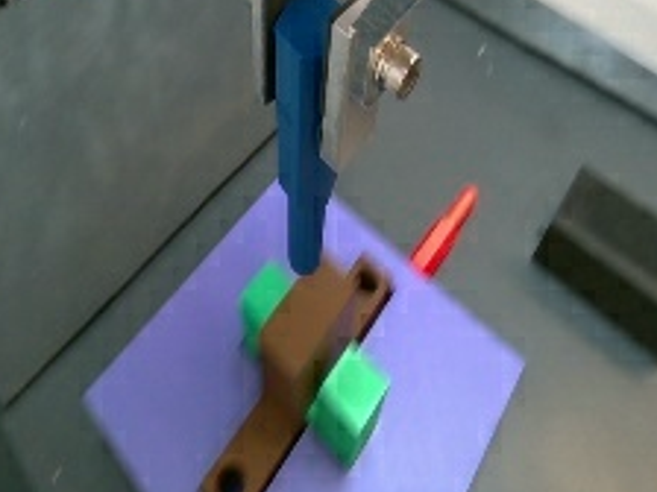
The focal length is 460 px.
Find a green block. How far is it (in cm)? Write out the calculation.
Location: (347, 408)
Endpoints: (325, 443), (374, 363)
Size in pixels = √((374 - 325)² + (443 - 363)²) = 94 px
Physical size ≈ 5.7 cm
Depth = focal length × physical size / size in pixels = 460 × 5.7 / 94 = 27.9 cm
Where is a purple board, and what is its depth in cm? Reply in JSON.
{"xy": [168, 405], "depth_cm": 32.7}
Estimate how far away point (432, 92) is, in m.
0.562
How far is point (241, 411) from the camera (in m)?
0.325
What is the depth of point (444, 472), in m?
0.301
